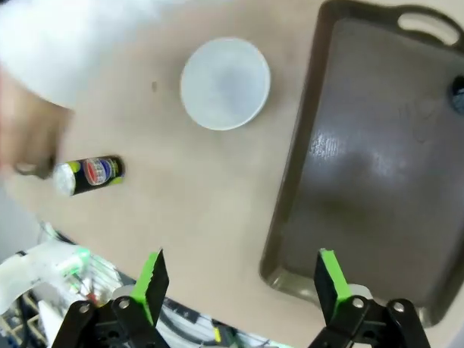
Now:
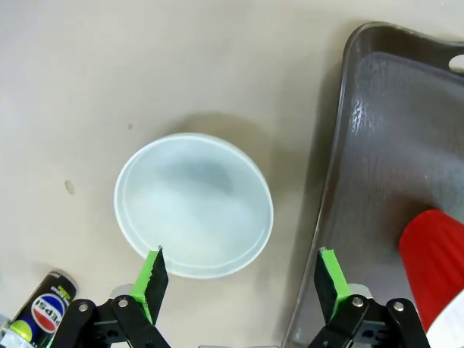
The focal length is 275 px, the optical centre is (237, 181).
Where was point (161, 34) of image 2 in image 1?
[230, 6]
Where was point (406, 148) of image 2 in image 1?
[370, 77]
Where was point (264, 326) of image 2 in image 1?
[258, 229]
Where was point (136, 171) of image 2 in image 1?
[199, 64]
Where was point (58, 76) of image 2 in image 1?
[168, 22]
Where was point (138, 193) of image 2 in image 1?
[196, 81]
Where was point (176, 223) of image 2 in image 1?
[213, 112]
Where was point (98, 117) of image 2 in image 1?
[186, 45]
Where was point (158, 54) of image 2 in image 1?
[226, 15]
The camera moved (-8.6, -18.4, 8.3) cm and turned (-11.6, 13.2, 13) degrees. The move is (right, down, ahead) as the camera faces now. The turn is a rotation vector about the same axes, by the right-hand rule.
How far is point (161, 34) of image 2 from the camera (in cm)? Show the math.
Match in image 1: (230, 6)
Lens distortion: too large to triangulate
Depth ≈ 18.2 cm
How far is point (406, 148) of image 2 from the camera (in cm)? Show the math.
Match in image 1: (370, 77)
Lens distortion: too large to triangulate
Depth ≈ 20.0 cm
